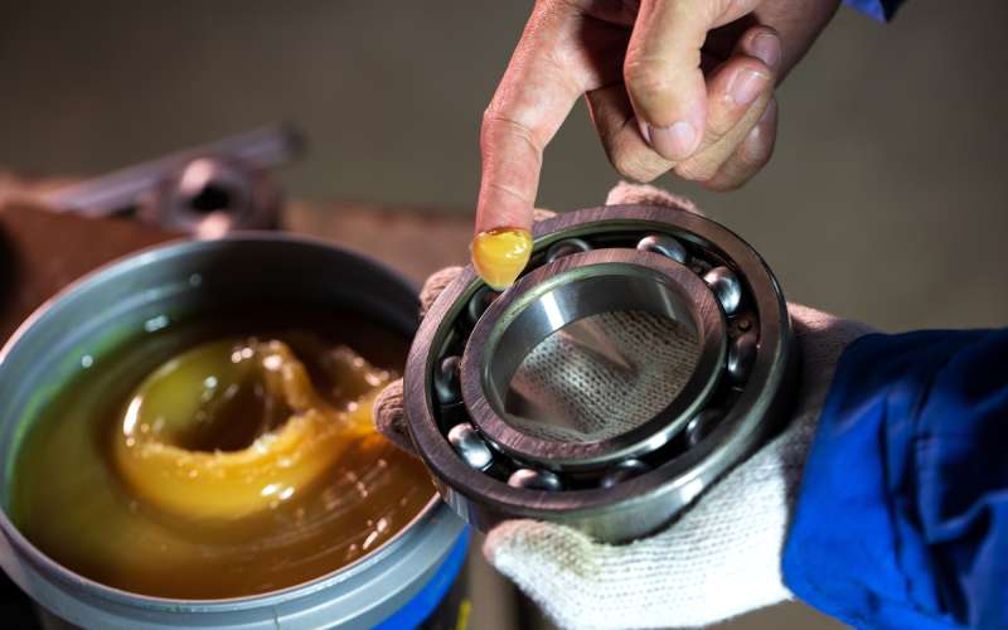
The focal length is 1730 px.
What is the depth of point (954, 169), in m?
1.089
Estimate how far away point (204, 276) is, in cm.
66.4
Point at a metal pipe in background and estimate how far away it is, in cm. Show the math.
Pixel: (168, 165)
Edge pixels: (44, 203), (299, 135)
Span in the image = √((299 − 44)² + (203 − 135)²) = 264 px
Actual span ≈ 14.1 cm
Distance = focal length × actual span ÷ span in the image = 1730 × 14.1 ÷ 264 = 92.4 cm
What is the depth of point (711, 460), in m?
0.483
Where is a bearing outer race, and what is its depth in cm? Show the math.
Pixel: (643, 489)
Edge pixels: (435, 474), (786, 319)
Span in the image = √((786 − 435)² + (474 − 319)²) = 384 px
Actual span ≈ 11.1 cm
Distance = focal length × actual span ÷ span in the image = 1730 × 11.1 ÷ 384 = 50.0 cm
